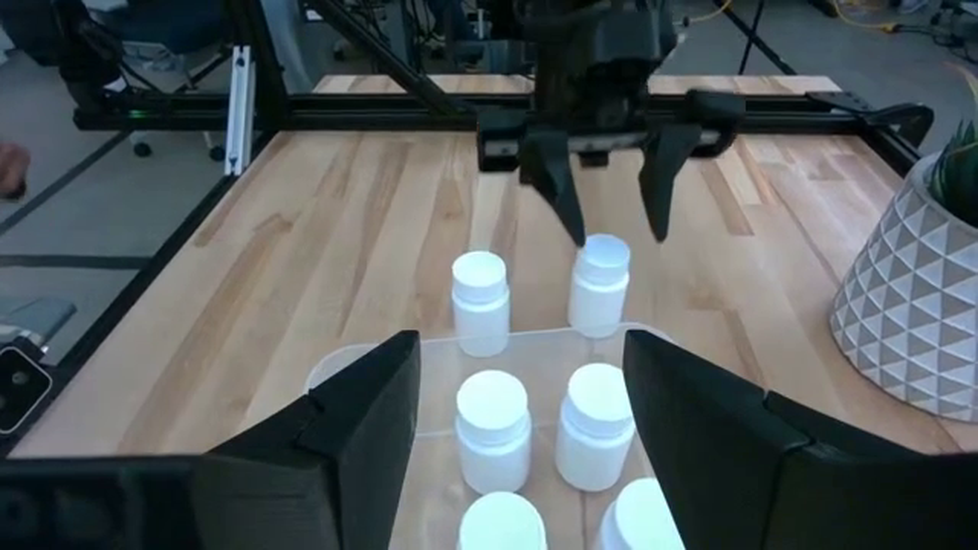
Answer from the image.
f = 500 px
Query: Judging sizes from this photo as if everything were the same distance away, would you overestimate or underestimate the size of the small white pill bottle @ (x=480, y=289) relative to the cap @ (x=500, y=526)?
Result: Underestimate.
Query: If the camera fired its flash, would the cap @ (x=500, y=526) catch more of that light than the small white pill bottle @ (x=480, y=289)?
Result: Yes.
